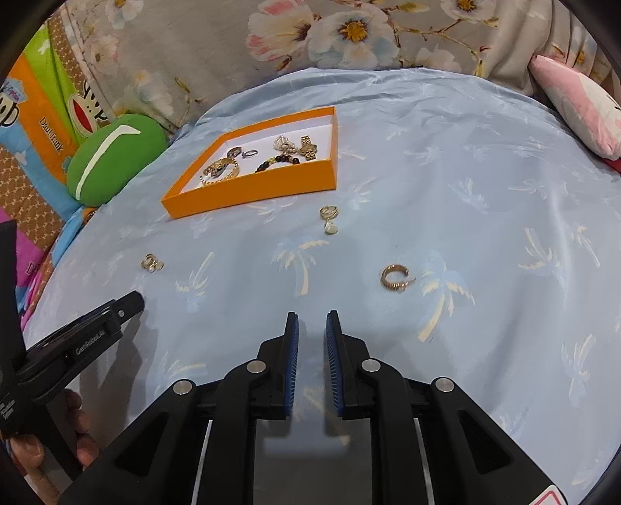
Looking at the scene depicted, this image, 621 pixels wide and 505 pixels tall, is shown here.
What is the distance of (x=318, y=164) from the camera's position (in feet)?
0.65

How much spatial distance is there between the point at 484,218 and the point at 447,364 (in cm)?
12.1

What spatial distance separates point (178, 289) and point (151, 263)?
2.65 inches

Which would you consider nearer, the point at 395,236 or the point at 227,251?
the point at 395,236

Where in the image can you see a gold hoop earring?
(395, 277)

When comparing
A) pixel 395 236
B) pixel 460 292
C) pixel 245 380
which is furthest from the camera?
pixel 395 236

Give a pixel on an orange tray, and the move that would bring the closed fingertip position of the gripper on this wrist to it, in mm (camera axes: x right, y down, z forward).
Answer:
(248, 190), offset (-64, -107, 97)

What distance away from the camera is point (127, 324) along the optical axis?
16.9cm

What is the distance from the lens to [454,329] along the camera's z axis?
11.1cm

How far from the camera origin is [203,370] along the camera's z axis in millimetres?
128

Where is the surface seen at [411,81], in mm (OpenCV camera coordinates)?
(214, -388, 378)

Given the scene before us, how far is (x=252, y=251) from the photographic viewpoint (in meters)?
0.19

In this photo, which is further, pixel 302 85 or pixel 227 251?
pixel 302 85

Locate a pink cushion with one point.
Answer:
(578, 104)

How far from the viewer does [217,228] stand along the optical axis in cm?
22.3

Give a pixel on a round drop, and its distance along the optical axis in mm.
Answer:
[329, 218], 190 mm

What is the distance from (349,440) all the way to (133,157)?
0.76 m

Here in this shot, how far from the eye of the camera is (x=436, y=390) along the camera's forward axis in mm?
63

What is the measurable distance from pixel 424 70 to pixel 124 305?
71.9 cm

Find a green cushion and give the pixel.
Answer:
[113,159]

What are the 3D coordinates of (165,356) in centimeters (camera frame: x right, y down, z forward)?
(-10.5, 6.8, 13.9)

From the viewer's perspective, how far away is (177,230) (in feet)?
0.80
